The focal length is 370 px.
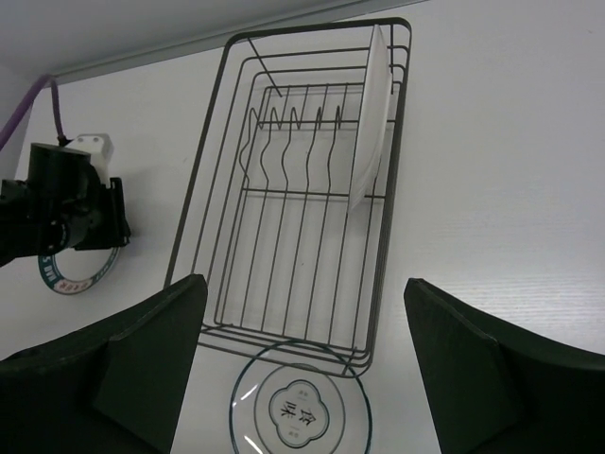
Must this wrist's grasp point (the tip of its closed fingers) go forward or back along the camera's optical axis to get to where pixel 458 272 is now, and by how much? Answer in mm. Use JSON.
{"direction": "forward", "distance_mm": 294}

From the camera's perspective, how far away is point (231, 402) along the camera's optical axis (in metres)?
0.478

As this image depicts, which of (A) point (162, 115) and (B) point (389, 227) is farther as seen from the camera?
(A) point (162, 115)

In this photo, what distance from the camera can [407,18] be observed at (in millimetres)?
561

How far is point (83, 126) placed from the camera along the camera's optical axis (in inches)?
28.28

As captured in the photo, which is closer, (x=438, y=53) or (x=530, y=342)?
(x=530, y=342)

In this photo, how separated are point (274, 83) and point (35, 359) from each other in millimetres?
589

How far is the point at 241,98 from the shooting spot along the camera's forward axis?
616 mm

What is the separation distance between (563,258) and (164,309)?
0.449m

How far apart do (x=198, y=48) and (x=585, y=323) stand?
0.722m

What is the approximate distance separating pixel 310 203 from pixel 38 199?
0.320 meters

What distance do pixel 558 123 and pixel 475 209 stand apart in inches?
5.83

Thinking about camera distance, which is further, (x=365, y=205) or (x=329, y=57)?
(x=329, y=57)

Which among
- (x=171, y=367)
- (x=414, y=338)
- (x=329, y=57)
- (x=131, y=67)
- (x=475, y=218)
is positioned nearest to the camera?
(x=171, y=367)

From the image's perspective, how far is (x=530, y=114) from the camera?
1.534ft

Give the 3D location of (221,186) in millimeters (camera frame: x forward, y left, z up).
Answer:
(581, 137, 70)

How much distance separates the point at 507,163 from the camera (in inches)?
18.12

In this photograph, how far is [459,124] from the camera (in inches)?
19.37

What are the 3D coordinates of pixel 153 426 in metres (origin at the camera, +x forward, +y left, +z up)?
(0.100, 0.042, -0.053)

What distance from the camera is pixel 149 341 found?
0.322 feet

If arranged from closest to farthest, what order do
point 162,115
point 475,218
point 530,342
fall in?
1. point 530,342
2. point 475,218
3. point 162,115

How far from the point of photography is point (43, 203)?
39.4 centimetres

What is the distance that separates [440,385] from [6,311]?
0.794m

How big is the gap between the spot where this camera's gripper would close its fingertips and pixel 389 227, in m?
0.332

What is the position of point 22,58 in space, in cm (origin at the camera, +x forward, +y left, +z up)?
(79.3, 61.9, 37.4)

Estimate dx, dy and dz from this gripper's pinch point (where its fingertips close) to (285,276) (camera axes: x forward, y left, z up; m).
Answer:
(0.360, 0.031, -0.040)

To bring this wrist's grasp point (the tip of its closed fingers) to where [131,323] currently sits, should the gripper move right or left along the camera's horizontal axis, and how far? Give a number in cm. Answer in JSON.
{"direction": "left", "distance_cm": 4.2}
